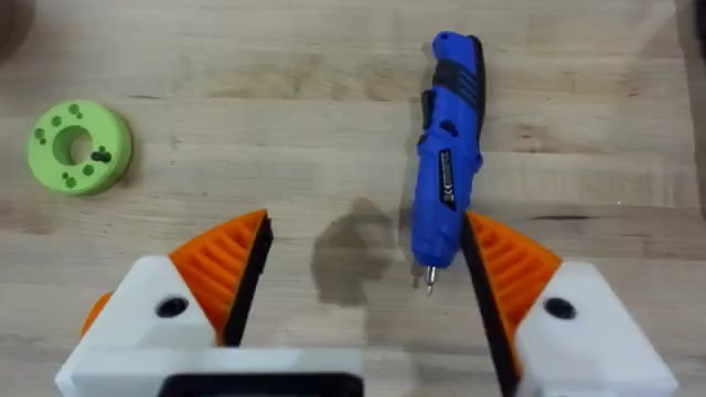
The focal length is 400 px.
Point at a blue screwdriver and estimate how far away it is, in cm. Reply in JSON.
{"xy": [455, 98], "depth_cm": 34.1}
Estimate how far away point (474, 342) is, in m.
0.354
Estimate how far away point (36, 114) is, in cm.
39.6
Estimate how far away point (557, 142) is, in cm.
37.0
